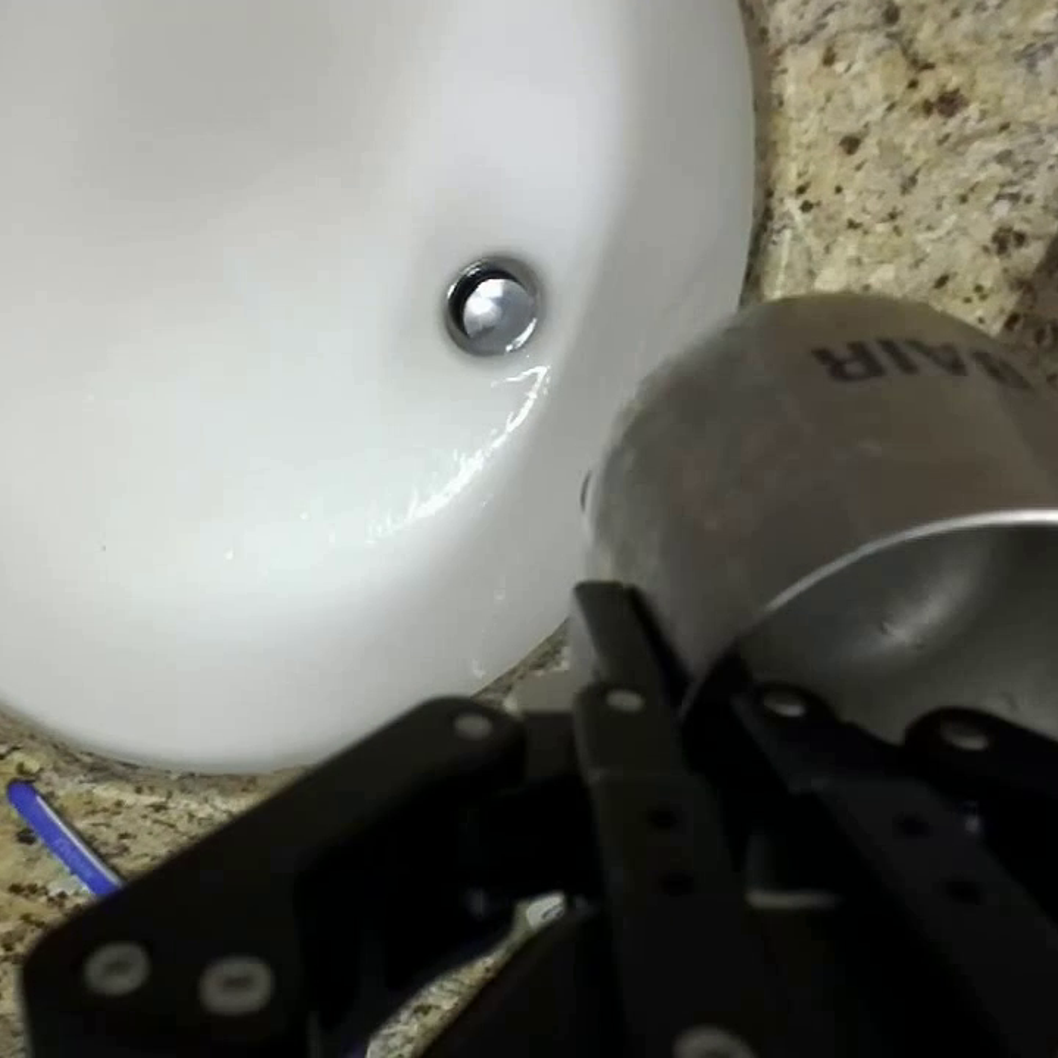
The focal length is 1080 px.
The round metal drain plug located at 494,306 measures 5.0 cm across.
